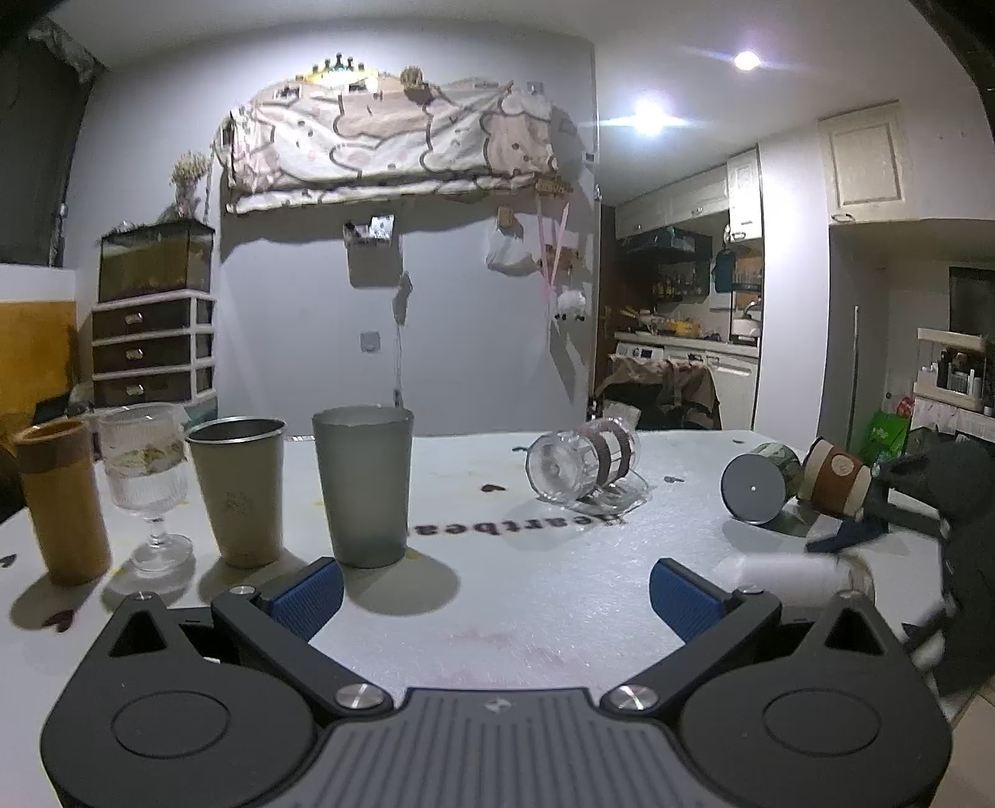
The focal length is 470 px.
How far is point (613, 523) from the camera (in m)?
0.426
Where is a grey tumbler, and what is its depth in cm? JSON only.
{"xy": [360, 444], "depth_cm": 30.5}
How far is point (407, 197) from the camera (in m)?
1.124
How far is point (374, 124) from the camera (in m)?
1.031
